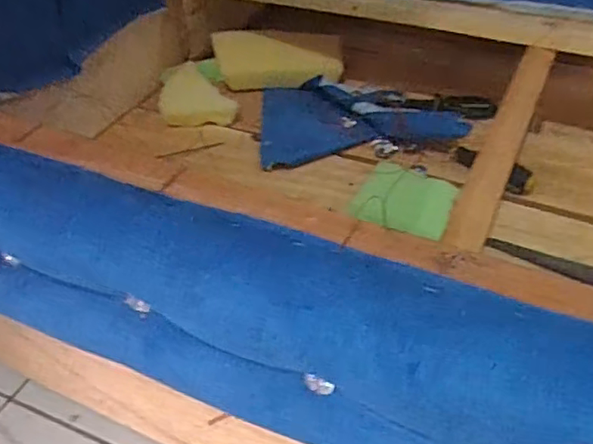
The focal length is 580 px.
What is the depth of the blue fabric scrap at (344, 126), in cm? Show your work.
Endpoints: (259, 161), (471, 124)
Actual size ≈ 28.2 cm
Size in the image = √((471 − 259)² + (161 − 124)²) = 215 px
Distance = focal length × actual size ÷ size in the image = 580 × 28.2 ÷ 215 = 76.1 cm
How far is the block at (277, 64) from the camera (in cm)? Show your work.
Endpoints: (216, 61), (340, 55)
Actual size ≈ 18.3 cm
Size in the image = √((340 − 216)² + (61 − 55)²) = 124 px
Distance = focal length × actual size ÷ size in the image = 580 × 18.3 ÷ 124 = 85.6 cm
